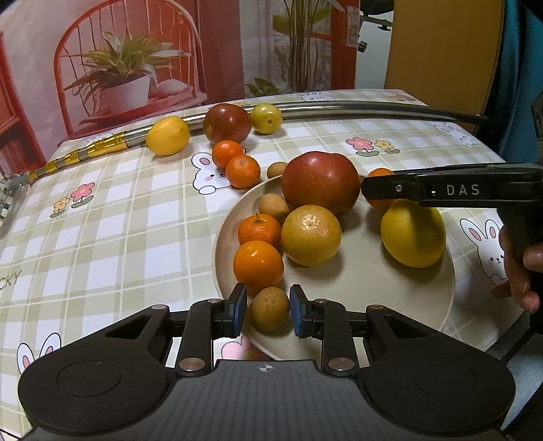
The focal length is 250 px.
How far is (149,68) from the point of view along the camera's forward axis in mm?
516

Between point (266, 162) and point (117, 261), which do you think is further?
point (266, 162)

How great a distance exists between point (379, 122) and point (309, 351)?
0.410 m

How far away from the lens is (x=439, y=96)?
1.650 feet

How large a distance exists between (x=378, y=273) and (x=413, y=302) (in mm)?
39

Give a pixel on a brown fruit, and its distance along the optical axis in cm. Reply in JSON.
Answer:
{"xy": [269, 313], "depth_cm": 14.1}

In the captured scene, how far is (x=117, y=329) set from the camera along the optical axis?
0.073 m

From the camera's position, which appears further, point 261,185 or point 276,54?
point 276,54

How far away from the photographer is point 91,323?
0.167 m

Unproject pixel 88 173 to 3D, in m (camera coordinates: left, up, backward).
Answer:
(0.282, 0.089, -0.323)

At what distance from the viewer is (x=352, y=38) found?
2.016 ft

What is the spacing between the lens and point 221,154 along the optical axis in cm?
27.7

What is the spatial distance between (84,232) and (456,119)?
2.431ft

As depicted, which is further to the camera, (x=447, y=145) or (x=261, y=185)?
(x=447, y=145)

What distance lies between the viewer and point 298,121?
0.392 m

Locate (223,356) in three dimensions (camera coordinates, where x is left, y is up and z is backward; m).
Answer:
(0.029, -0.087, -0.158)

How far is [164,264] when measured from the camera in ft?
0.688

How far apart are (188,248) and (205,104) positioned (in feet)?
1.939

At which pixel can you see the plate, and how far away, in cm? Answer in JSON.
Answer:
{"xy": [356, 288], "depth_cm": 18.4}
